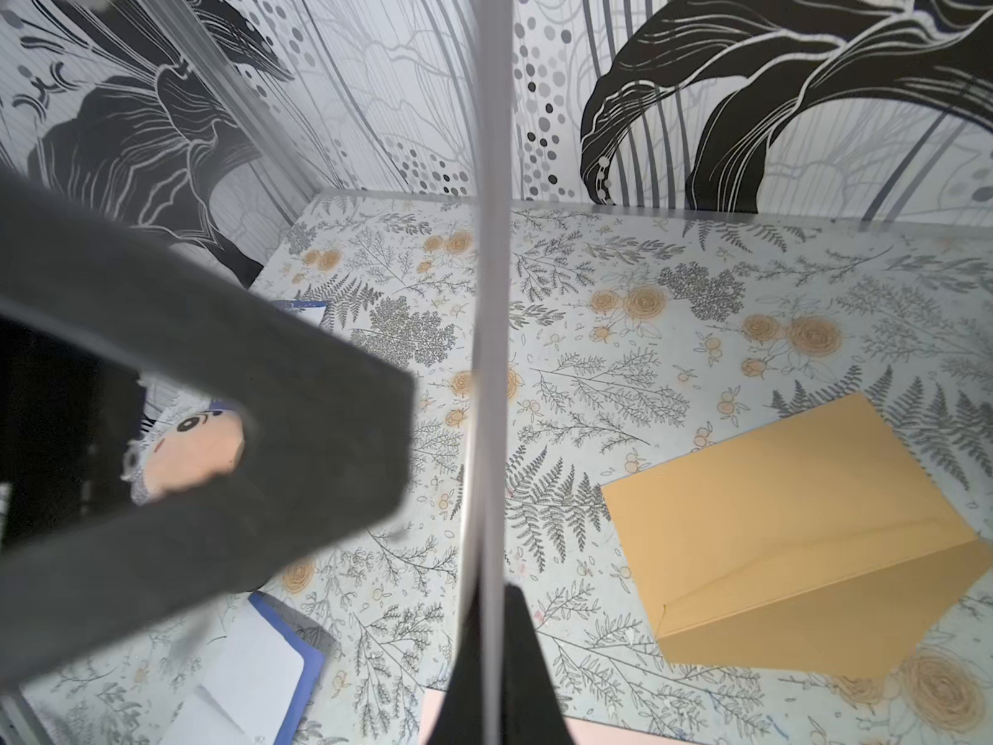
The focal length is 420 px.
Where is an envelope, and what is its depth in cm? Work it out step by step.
Position in the image: (804, 552)
Edge pixels: (648, 615), (949, 504)
Size in pixels = sqrt((949 - 648)^2 + (615 - 504)^2) = 321 px
Physical size ≈ 21.9 cm
Distance = focal length * physical size / size in pixels = 420 * 21.9 / 321 = 28.7 cm
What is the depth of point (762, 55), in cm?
35.2
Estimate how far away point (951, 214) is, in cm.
38.4
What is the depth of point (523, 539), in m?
0.366
